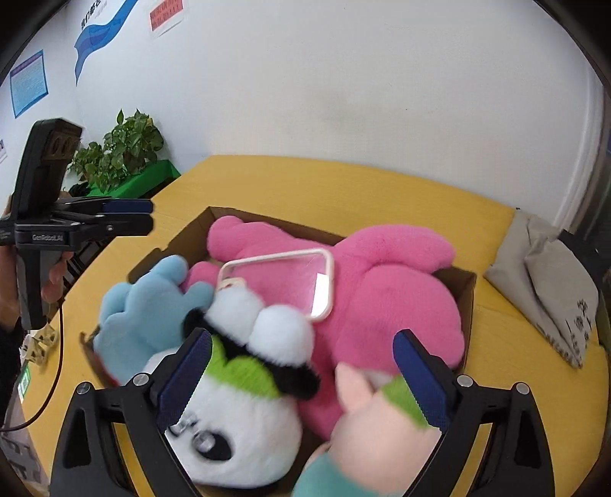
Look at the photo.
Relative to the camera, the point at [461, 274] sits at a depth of 25 cm.
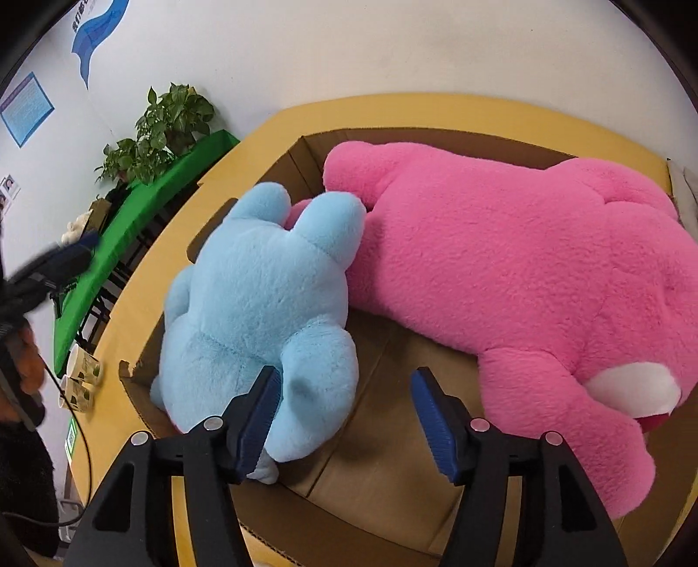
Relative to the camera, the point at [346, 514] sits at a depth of 15 cm.
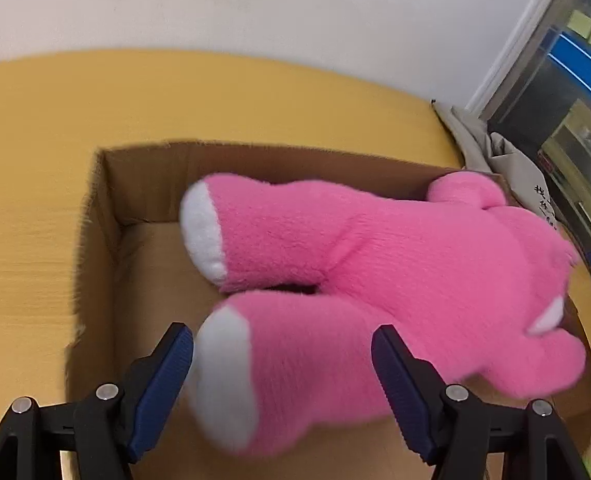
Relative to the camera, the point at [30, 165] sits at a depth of 24 cm.
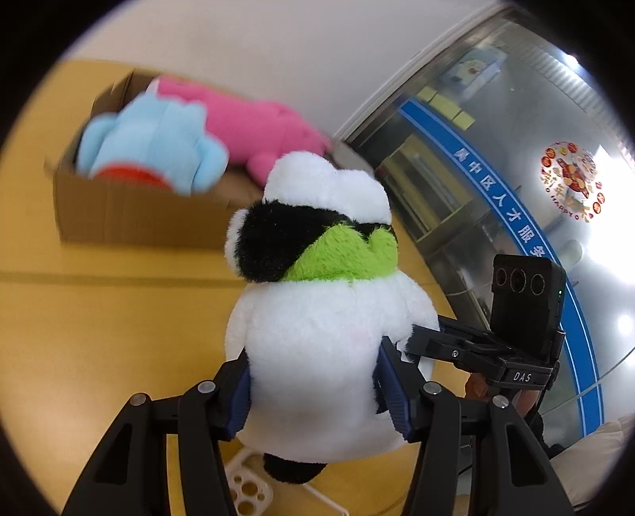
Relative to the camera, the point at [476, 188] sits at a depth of 72 cm.
